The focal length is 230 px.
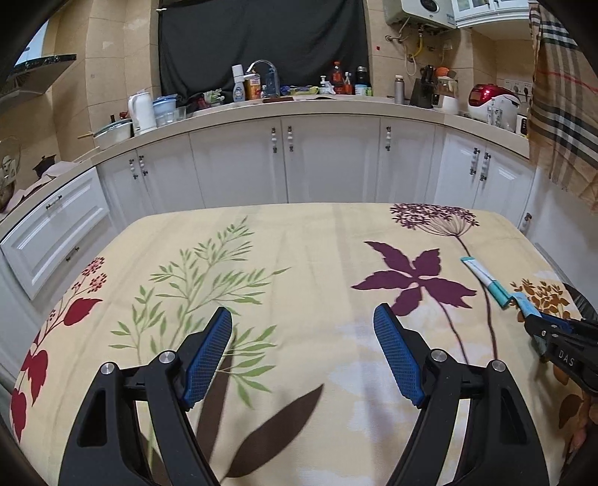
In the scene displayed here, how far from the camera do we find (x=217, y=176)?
100.7 centimetres

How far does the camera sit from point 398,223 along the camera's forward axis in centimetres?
31.3

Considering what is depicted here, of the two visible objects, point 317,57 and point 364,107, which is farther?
point 317,57

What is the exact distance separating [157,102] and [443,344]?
1694 mm

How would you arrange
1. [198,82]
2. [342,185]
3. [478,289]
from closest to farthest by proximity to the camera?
[478,289], [342,185], [198,82]

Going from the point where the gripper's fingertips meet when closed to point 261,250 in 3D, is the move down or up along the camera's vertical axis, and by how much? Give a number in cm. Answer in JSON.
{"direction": "up", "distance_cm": 3.5}

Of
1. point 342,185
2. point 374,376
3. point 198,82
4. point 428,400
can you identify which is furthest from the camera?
point 198,82

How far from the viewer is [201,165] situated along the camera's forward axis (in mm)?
970

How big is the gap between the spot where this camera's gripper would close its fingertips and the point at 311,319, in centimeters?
6.9

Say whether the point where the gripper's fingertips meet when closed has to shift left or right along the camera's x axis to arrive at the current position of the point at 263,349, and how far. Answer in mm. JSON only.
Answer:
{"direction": "left", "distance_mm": 31}

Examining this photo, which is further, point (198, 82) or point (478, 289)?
point (198, 82)

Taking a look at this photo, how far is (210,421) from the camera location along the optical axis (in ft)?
0.389

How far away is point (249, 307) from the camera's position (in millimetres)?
206

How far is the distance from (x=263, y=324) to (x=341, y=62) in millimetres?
1653

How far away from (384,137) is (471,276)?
90.3 centimetres

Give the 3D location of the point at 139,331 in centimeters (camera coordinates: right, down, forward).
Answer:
(-16.4, 8.1, 17.8)

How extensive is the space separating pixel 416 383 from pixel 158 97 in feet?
6.578

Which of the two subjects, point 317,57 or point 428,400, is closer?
point 428,400

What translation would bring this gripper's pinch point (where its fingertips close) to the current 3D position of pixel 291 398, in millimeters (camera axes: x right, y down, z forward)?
(-7, 69, 6)

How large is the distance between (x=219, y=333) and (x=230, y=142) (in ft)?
3.332

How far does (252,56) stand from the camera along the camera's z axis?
43.12 inches

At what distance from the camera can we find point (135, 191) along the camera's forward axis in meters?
1.003

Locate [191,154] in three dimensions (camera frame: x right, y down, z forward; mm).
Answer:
(-530, -461, 935)

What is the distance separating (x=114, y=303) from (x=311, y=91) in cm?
152.7

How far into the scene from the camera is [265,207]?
14.81 inches

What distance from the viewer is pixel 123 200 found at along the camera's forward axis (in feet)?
3.371

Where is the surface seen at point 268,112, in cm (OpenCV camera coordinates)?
(-14.3, -58.1, 83.0)
